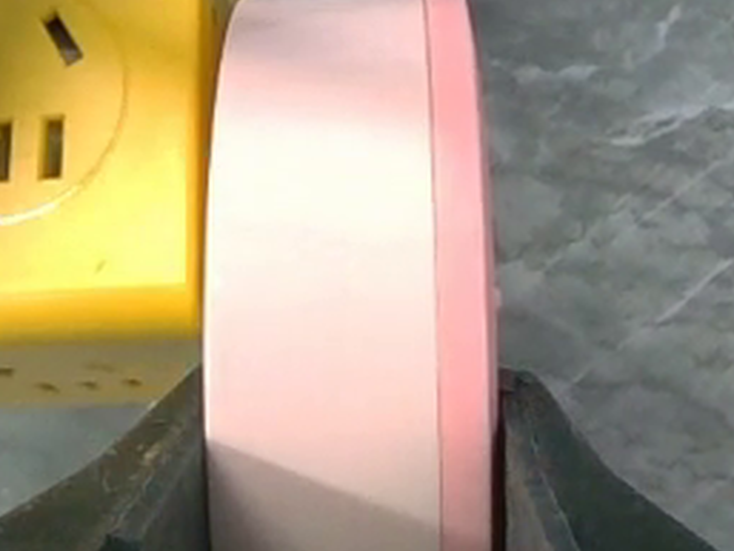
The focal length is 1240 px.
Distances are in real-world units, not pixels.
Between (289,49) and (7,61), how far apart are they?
0.033 m

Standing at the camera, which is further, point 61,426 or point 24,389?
point 61,426

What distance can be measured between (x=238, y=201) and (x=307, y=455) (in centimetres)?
2.8

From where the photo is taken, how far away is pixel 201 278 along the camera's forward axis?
0.140m

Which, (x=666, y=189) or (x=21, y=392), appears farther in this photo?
(x=666, y=189)

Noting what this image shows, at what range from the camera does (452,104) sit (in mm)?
138

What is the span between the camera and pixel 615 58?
0.280m

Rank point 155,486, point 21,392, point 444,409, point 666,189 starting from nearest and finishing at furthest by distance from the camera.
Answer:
1. point 155,486
2. point 444,409
3. point 21,392
4. point 666,189

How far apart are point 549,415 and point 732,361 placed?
5.44 inches

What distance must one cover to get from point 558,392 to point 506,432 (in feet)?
0.448

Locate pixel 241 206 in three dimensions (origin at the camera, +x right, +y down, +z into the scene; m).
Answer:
(-0.013, -0.007, 0.133)

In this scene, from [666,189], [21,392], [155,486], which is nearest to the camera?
[155,486]

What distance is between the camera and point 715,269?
26.0 centimetres

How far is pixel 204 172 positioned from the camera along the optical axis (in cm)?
14.2

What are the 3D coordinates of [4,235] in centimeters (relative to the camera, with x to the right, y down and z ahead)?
(-4.1, -0.5, 14.3)

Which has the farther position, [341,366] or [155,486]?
[341,366]

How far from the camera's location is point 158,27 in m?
0.145

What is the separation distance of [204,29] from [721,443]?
5.91 inches

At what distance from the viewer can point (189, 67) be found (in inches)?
5.64

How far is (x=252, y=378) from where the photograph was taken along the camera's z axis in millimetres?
128

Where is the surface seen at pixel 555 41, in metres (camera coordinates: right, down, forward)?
(0.044, -0.054, 0.285)

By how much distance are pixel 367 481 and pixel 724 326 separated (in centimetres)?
14.9

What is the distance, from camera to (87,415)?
27.9 centimetres
